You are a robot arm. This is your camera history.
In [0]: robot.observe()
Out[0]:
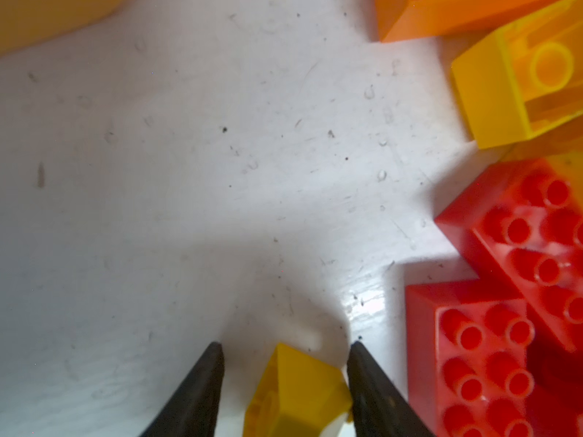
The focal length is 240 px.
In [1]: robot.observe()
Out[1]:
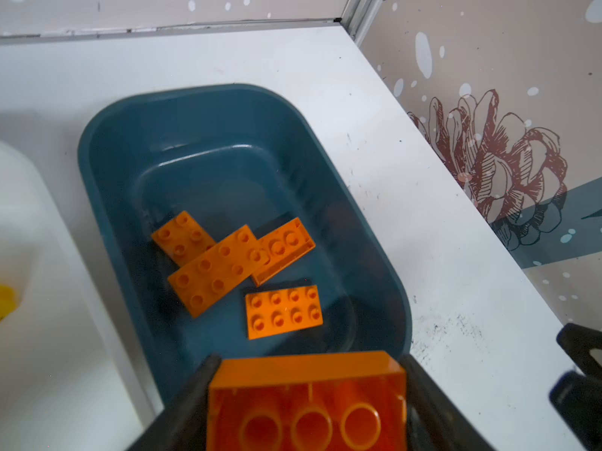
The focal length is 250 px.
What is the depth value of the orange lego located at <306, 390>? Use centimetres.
7.8 cm
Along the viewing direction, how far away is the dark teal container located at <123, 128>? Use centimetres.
18.0 cm
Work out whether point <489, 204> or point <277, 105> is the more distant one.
point <489, 204>
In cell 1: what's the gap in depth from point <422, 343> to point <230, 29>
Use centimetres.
9.0 cm
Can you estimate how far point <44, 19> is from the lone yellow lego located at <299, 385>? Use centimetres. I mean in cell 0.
13.7 cm
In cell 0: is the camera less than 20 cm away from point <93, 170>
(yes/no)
yes
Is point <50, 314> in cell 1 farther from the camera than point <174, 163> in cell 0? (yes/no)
yes
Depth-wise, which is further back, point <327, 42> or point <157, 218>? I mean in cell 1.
point <327, 42>
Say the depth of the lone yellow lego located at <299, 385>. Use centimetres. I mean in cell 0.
8.4 cm
